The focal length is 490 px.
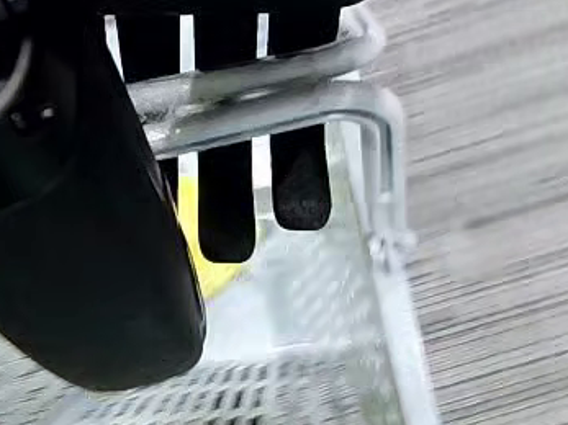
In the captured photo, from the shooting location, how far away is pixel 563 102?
0.741 meters

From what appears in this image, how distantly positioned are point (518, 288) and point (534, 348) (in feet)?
0.220

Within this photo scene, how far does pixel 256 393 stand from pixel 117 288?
1.142ft

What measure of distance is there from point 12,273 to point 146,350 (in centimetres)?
3.2

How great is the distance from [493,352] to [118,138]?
2.109 feet

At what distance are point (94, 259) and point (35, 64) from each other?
0.027 metres

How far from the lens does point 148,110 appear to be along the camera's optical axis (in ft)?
0.326

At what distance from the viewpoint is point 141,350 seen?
0.275 ft

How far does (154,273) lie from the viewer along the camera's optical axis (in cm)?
7.4

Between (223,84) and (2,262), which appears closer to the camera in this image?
(2,262)

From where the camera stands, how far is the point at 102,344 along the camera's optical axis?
77 mm

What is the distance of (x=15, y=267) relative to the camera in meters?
0.058

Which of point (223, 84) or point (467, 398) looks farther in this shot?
point (467, 398)

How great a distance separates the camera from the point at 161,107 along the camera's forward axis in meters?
0.100

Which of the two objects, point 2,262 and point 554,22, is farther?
point 554,22

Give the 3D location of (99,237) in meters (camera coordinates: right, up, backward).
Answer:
(-0.024, -0.004, -0.063)

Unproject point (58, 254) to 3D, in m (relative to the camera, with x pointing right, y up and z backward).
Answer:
(-0.029, -0.006, -0.060)

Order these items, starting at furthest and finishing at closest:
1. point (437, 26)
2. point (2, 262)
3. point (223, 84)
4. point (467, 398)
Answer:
point (437, 26), point (467, 398), point (223, 84), point (2, 262)

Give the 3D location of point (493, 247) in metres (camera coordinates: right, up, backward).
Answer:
(0.248, -0.040, -0.670)

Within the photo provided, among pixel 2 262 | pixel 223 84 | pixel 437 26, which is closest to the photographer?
pixel 2 262

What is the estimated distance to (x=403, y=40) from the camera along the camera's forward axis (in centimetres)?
78.7

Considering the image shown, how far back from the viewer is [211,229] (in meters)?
0.136

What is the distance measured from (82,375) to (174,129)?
1.97 inches
